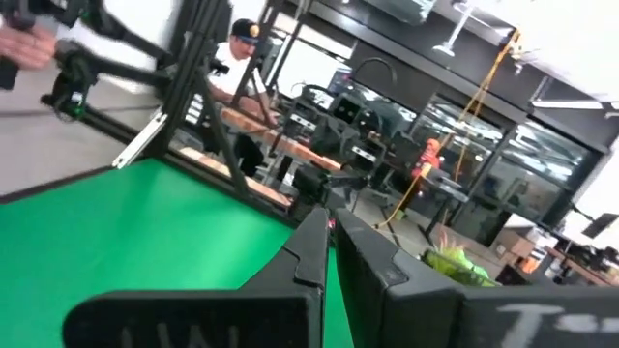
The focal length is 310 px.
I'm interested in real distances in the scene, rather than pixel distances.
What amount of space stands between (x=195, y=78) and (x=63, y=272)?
0.562 metres

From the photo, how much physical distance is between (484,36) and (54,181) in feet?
15.022

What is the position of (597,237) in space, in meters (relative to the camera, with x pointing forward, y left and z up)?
(3.429, -3.173, -0.689)

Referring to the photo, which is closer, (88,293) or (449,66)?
(88,293)

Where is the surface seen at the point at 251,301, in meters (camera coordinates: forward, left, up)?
(0.035, 0.006, -0.014)

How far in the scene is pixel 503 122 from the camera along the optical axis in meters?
4.137

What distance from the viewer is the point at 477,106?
13.503 feet

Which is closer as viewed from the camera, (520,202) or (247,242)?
(247,242)

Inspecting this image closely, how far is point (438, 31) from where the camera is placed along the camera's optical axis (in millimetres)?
3946

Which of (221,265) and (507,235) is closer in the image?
(221,265)

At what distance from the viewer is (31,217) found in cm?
40.4

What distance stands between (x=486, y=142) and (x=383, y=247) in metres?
4.778

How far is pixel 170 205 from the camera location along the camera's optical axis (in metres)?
0.590

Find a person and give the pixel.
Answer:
(243, 48)

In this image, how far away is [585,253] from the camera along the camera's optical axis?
320.0 centimetres

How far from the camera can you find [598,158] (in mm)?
4120

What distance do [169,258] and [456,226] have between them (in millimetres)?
4608

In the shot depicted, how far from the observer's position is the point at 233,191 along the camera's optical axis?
0.769 meters
